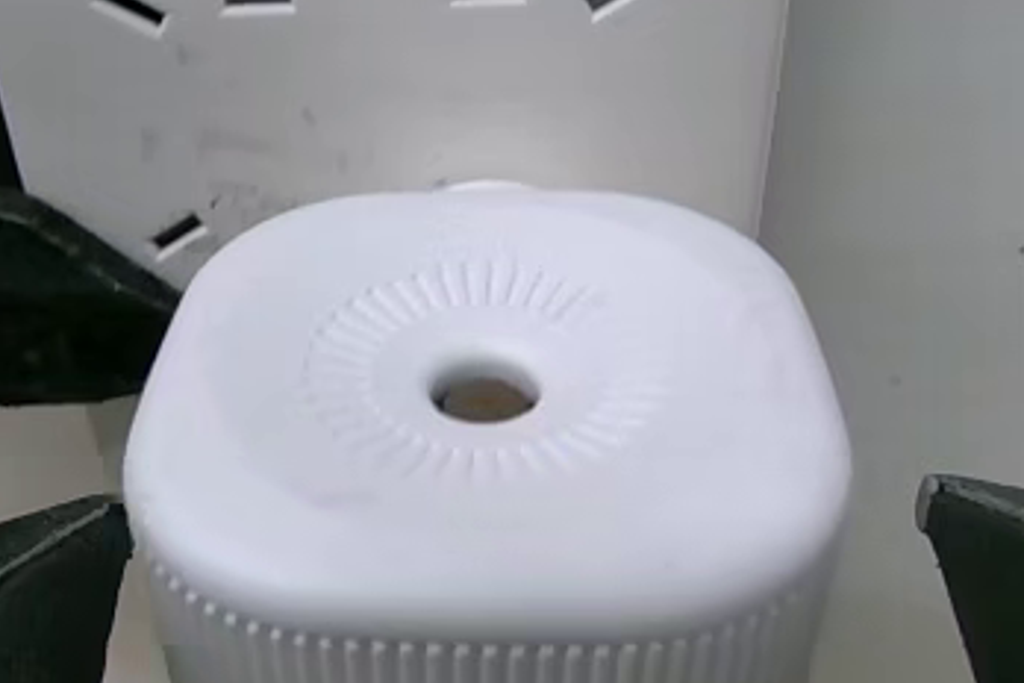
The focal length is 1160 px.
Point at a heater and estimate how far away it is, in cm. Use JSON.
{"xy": [489, 531], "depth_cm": 8.4}
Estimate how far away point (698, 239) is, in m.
0.110
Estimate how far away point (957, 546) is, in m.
0.094
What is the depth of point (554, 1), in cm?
12.5
